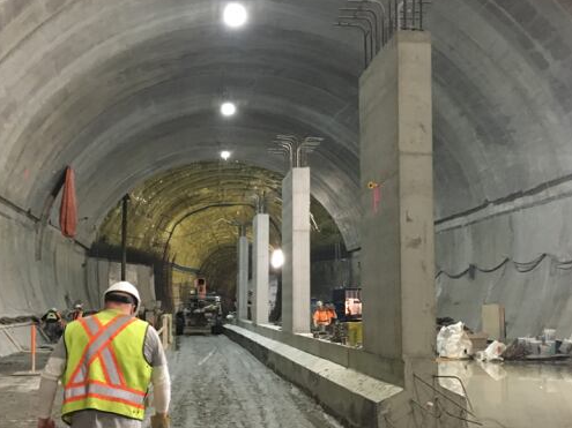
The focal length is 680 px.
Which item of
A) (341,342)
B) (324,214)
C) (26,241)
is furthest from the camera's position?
(324,214)

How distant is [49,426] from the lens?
3.34m

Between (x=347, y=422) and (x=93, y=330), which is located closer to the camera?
(x=93, y=330)

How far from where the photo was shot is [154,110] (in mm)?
21103

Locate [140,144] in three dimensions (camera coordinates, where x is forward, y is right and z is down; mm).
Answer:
(24153, -5136, -2442)

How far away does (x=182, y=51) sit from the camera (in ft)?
55.7

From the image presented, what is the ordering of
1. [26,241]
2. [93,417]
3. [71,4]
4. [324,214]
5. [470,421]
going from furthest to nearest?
[324,214]
[26,241]
[71,4]
[470,421]
[93,417]

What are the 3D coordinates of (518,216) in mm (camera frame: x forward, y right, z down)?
(17220, 5981, 60)

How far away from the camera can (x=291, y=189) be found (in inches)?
673

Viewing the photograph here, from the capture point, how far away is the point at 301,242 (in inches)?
640

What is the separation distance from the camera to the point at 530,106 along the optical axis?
1497cm

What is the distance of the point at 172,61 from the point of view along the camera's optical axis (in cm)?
1750

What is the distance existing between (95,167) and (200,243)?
24464 millimetres

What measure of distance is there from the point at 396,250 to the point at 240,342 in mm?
18269

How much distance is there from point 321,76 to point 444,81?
3683mm

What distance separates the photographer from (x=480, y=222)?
19.4 meters

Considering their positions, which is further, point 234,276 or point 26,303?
point 234,276

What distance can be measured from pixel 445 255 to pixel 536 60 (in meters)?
9.25

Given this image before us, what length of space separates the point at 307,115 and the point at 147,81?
6.15 meters

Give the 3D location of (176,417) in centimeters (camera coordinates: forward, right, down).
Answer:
(816, -133, 246)

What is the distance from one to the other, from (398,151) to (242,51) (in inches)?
450

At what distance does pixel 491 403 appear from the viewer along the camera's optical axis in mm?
8870
